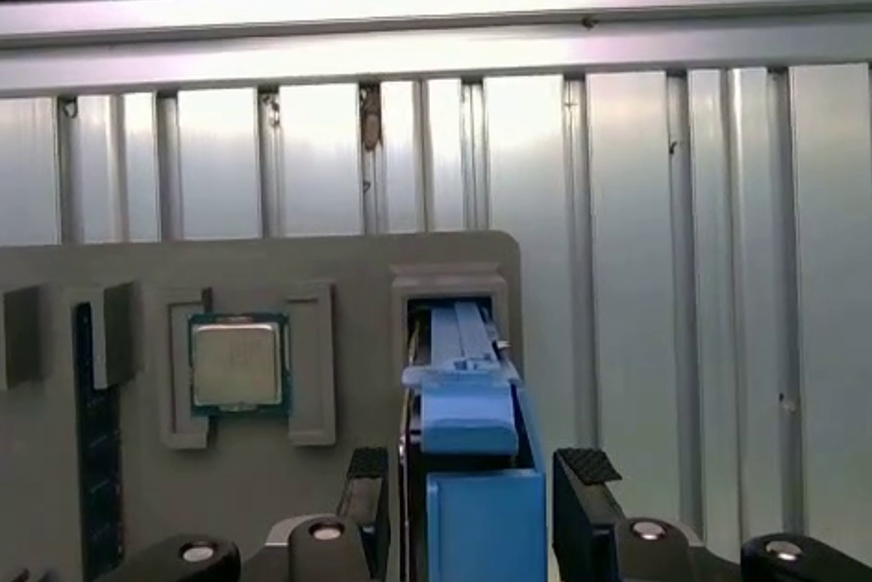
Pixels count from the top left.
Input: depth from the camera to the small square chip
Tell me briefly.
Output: Roughly 10 inches from the viewpoint.
